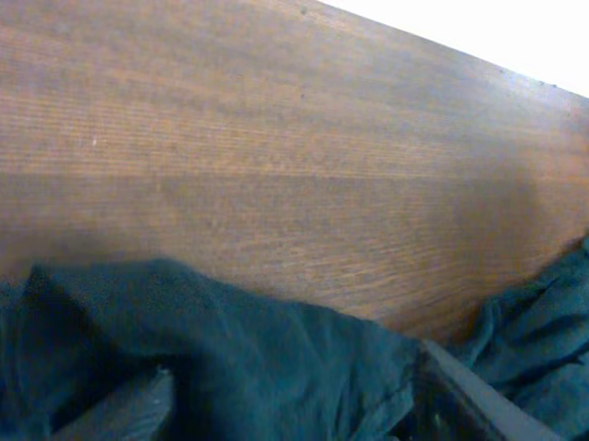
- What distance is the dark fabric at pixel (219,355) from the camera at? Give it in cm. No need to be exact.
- 14cm
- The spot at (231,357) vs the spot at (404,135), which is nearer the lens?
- The spot at (231,357)
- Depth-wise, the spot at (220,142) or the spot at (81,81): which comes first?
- The spot at (81,81)
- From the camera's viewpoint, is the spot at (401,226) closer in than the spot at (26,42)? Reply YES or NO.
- NO
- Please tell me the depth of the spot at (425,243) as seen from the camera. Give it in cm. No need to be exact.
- 25cm
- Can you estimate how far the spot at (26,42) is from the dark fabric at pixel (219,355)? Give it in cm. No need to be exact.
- 15cm
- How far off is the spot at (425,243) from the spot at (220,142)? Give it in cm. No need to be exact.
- 14cm
